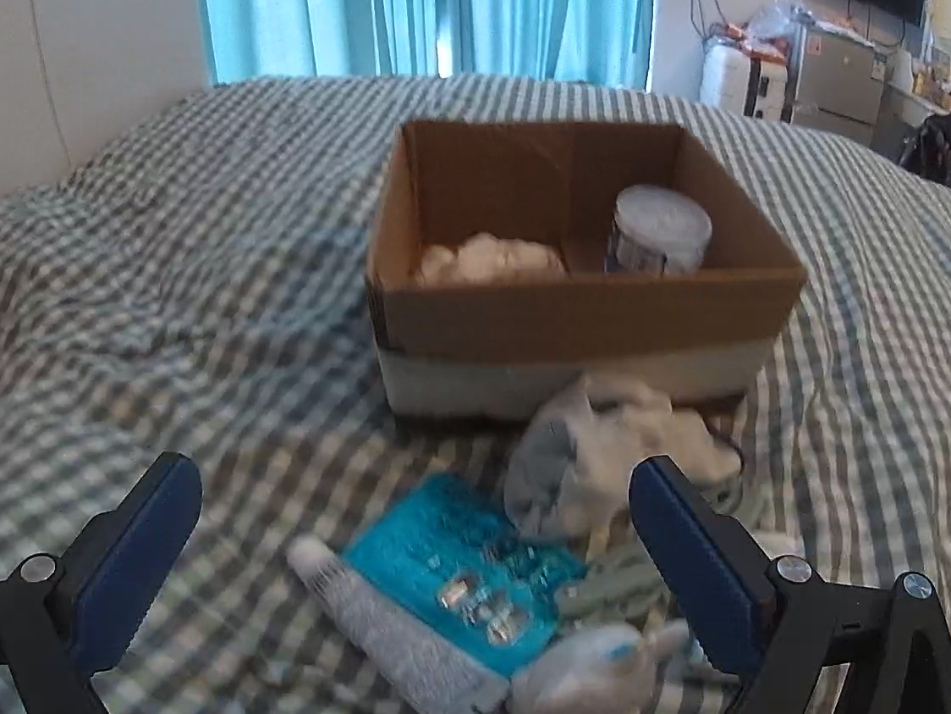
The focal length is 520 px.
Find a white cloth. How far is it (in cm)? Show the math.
Location: (490, 260)
Opposite edges: (419, 264), (555, 251)
Size in the image = √((555 − 419)² + (264 − 251)²) = 137 px
Real size ≈ 9.4 cm
Distance from the camera = focal length × real size ÷ size in the image = 520 × 9.4 ÷ 137 = 35.7 cm
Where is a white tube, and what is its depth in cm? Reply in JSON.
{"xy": [393, 637], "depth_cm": 18.0}
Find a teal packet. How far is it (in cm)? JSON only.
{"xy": [464, 565], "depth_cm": 20.6}
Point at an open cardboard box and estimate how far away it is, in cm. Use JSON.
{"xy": [587, 315], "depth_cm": 21.4}
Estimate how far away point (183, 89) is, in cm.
75.0
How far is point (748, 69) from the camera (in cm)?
139.8
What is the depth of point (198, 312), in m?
0.357
